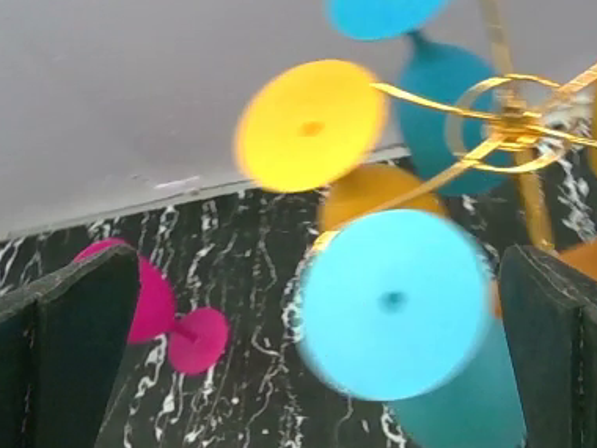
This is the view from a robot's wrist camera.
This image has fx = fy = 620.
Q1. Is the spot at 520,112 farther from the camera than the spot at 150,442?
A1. no

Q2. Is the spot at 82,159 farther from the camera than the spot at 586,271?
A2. yes

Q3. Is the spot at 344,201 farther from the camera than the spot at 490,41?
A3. no

